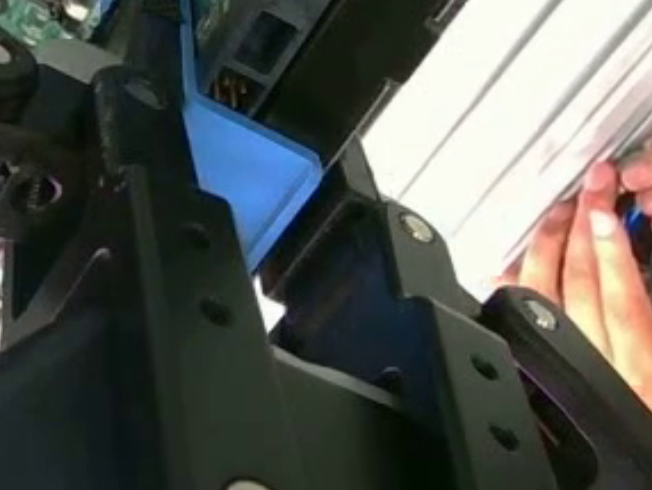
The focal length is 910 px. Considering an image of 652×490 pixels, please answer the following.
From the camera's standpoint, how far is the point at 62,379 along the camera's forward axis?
3.13 inches

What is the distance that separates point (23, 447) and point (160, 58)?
0.072 meters

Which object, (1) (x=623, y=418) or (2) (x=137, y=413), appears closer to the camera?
(2) (x=137, y=413)

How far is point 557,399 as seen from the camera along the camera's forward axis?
121 millimetres

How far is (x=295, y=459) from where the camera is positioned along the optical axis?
7.6 cm

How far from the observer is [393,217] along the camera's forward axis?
0.132 m

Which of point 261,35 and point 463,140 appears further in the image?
point 463,140

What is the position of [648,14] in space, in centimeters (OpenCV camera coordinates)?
(15.7, -11.4, 46.4)

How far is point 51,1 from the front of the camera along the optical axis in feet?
1.312

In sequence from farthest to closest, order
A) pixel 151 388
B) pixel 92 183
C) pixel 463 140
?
pixel 463 140
pixel 92 183
pixel 151 388

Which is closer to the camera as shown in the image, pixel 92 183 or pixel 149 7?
pixel 92 183

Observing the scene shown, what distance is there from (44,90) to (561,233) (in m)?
0.430

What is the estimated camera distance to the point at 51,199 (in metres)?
0.112

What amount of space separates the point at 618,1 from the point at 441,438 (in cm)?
41.3

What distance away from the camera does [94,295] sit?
9.3 cm

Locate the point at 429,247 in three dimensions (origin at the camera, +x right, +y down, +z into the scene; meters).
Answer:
(0.014, 0.000, 0.131)

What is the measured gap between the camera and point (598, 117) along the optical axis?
49.6cm

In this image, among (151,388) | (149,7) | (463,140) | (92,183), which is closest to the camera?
(151,388)

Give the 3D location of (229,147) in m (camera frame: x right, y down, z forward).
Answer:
(-0.013, -0.013, 0.124)

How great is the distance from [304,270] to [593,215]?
37.1 centimetres

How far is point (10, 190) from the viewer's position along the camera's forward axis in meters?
0.112

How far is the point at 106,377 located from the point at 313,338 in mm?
53

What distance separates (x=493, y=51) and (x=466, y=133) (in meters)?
0.048
